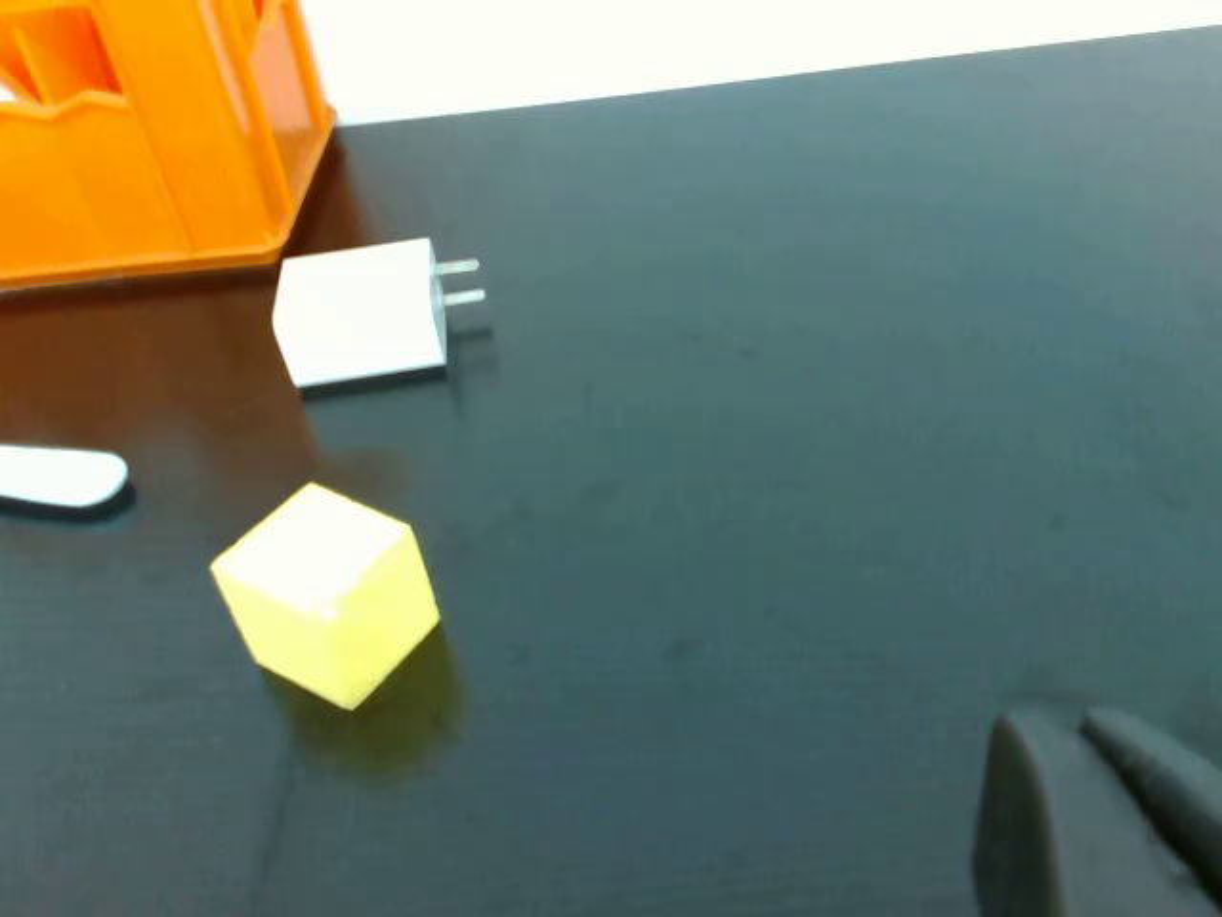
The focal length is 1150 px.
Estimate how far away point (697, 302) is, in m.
0.415
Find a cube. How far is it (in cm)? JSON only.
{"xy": [325, 583], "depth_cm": 27.4}
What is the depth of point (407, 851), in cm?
25.9
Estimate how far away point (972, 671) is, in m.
0.281
